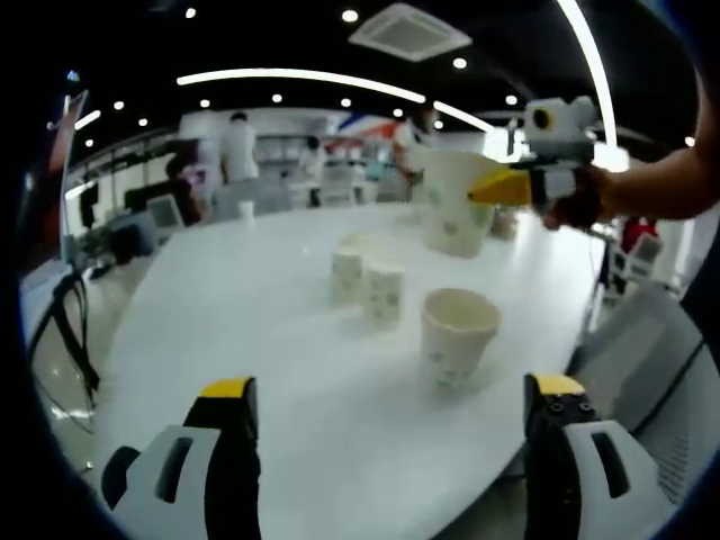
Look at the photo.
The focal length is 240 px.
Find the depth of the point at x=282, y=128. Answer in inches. 162.4 inches
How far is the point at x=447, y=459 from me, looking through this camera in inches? 6.1 inches
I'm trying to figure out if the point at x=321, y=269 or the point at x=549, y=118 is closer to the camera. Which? The point at x=549, y=118
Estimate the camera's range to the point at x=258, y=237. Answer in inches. 27.2 inches
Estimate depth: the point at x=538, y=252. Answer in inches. 29.0 inches
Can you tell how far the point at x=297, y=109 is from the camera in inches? 161.8 inches
